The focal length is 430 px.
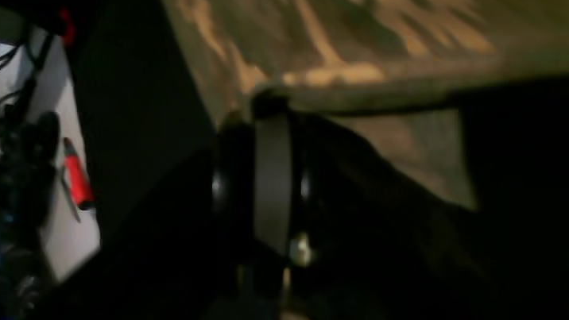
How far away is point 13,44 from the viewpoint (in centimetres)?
68.9

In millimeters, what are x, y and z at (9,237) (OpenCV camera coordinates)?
(-365, 102, 550)

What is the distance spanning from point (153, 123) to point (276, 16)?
163 mm

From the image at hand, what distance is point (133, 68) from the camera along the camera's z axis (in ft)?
1.326

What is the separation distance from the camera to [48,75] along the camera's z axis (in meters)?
0.607

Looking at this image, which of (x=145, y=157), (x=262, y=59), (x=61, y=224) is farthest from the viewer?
(x=61, y=224)

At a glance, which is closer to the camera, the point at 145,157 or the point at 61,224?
the point at 145,157

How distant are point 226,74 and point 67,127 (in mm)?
330

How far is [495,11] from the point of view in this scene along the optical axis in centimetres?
16.6

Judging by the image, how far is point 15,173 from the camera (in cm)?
55.0

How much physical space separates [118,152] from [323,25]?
0.860 feet

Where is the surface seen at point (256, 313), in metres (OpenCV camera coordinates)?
(-0.017, 0.092, 0.255)

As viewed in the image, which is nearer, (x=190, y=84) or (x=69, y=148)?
(x=190, y=84)

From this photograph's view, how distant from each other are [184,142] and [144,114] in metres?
0.073

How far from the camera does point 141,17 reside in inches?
16.00

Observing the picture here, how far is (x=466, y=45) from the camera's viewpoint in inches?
6.75

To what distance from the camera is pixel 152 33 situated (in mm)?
387

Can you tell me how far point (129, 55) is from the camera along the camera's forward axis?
41.5 centimetres

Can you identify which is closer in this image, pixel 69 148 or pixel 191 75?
pixel 191 75

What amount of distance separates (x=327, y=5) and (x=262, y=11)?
0.176 feet

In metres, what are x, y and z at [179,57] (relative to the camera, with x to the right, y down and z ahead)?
(-0.086, -0.083, 0.349)

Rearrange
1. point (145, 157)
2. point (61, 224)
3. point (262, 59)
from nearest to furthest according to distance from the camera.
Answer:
point (262, 59)
point (145, 157)
point (61, 224)

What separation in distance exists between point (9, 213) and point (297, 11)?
0.513m
